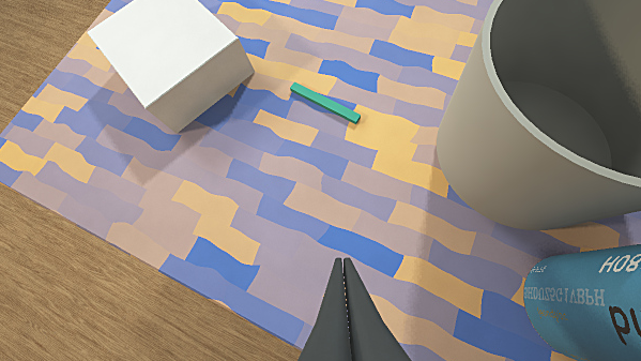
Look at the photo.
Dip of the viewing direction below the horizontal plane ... 71°
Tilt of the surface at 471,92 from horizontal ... 88°
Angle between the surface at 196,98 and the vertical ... 0°
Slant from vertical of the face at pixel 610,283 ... 0°
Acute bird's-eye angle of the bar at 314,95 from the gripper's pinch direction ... 33°
